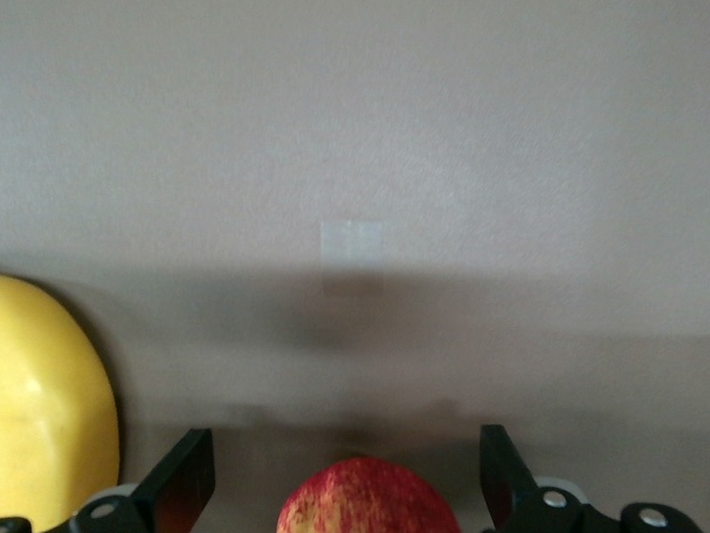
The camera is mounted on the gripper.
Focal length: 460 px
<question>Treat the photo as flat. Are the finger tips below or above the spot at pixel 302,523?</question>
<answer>The finger tips appear above the spot at pixel 302,523 in the photo.</answer>
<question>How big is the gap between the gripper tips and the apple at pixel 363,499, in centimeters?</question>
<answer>It measures 2.3 centimeters.</answer>
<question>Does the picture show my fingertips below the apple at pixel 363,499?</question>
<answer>No.</answer>
